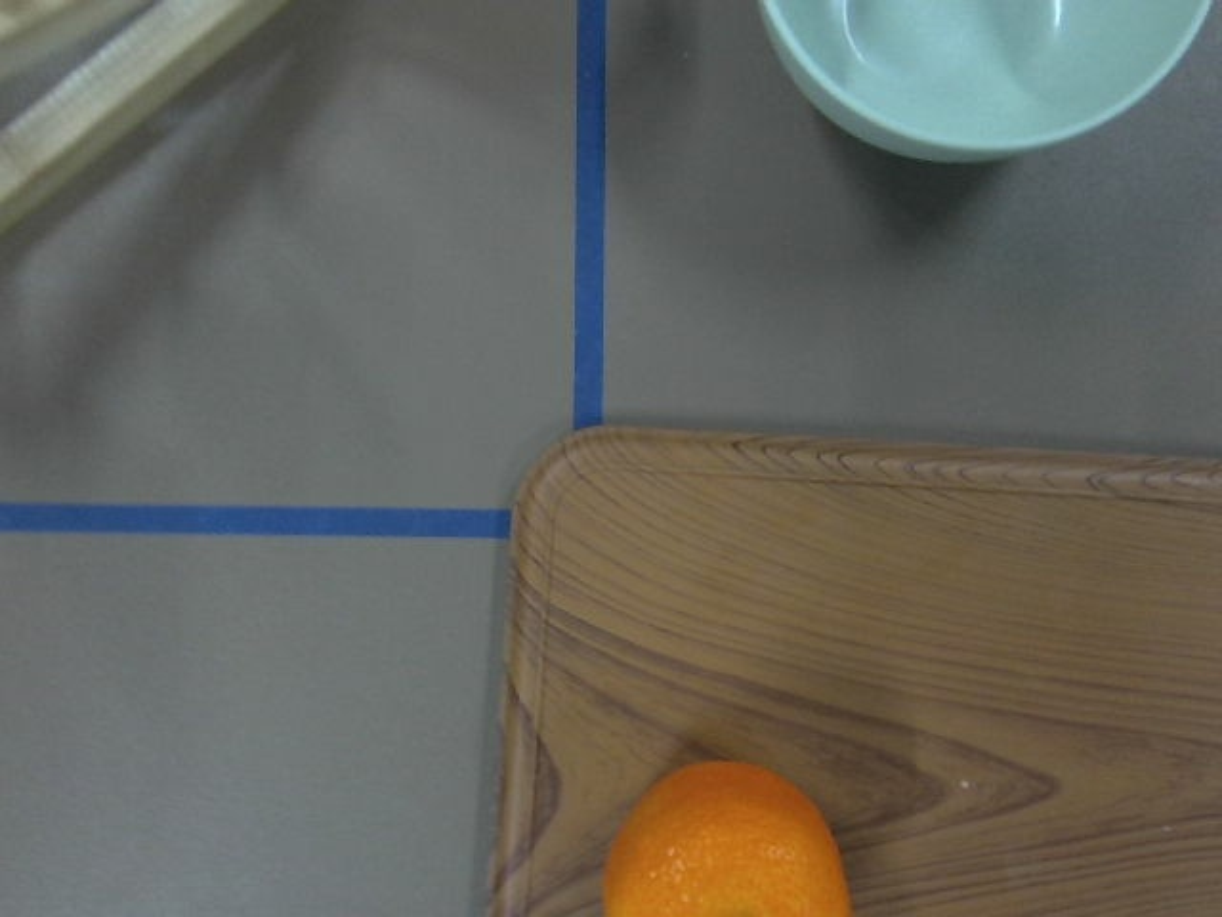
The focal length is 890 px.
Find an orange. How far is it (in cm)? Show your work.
Location: (722, 841)
Edge pixels: (615, 839), (833, 839)
Span in the image = 833 - 615 = 218 px
Physical span ~ 6.2 cm
Depth = focal length * physical span / span in the image = 890 * 6.2 / 218 = 25.3 cm
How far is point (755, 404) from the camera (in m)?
0.303
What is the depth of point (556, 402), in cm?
30.5
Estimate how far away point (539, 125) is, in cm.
30.7
